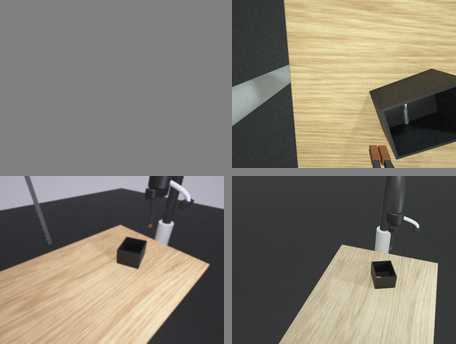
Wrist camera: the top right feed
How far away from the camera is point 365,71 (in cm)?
21.3

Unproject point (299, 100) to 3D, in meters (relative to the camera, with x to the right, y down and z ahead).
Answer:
(-0.081, 0.030, 0.229)

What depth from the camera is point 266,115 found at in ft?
3.871

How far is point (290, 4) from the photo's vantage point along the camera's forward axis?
0.182 metres

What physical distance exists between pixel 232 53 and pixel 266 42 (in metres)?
0.295

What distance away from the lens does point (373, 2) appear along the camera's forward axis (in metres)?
0.182

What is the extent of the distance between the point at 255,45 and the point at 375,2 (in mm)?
1108

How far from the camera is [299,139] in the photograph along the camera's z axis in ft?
0.837

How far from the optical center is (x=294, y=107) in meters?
0.233

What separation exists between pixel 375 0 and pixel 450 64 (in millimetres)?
166

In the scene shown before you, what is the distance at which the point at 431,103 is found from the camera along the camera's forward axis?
230 millimetres

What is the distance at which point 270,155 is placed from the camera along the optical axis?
1331 millimetres

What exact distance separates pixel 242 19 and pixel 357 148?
119.3cm

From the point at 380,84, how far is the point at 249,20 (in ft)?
3.747

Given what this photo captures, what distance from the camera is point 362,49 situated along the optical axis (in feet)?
0.663

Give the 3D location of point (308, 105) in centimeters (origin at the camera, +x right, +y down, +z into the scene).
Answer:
(-6.6, 4.0, 23.2)

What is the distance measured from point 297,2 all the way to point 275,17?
0.942 metres

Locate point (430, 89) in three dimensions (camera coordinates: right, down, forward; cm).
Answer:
(11.2, 0.7, 15.9)

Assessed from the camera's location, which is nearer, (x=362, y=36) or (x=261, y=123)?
(x=362, y=36)
